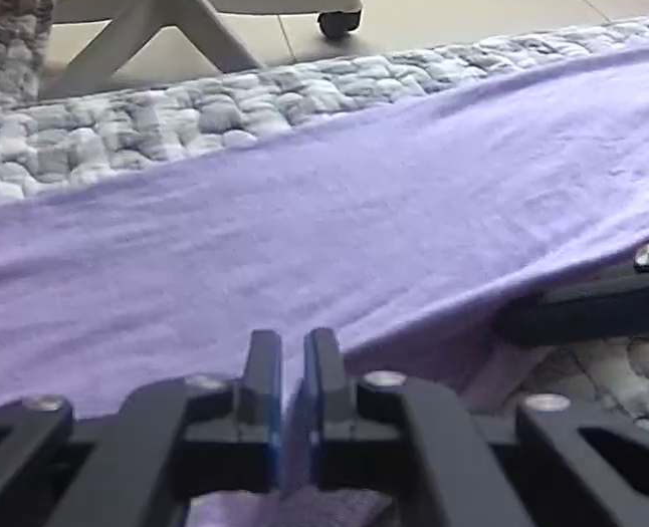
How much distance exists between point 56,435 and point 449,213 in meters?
0.184

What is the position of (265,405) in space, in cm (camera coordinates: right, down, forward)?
(-0.9, 2.2, 11.7)

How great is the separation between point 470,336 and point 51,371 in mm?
118

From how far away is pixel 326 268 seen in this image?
9.31 inches

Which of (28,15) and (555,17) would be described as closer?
(28,15)

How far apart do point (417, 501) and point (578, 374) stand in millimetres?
142

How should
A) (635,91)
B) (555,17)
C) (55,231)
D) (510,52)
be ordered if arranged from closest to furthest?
1. (55,231)
2. (635,91)
3. (510,52)
4. (555,17)

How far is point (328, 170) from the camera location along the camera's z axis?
10.64 inches

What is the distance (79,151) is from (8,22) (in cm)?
28.2

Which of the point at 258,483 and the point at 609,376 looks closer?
the point at 258,483

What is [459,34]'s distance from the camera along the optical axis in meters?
1.197

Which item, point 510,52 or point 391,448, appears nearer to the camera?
point 391,448

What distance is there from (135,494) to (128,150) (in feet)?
0.757

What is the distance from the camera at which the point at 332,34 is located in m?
1.148

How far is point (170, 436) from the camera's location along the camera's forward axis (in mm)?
96

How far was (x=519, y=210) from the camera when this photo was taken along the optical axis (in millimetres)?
258

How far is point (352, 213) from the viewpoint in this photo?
0.838 feet

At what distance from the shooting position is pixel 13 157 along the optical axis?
28.0 centimetres

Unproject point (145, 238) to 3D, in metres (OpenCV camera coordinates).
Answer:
(-0.059, -0.008, 0.241)

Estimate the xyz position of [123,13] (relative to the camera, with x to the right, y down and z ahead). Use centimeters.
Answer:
(-26.9, -33.0, 93.7)

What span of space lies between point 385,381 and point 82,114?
238 mm

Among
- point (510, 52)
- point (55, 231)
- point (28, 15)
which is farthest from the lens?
point (28, 15)

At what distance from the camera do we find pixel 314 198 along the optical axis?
0.259 meters
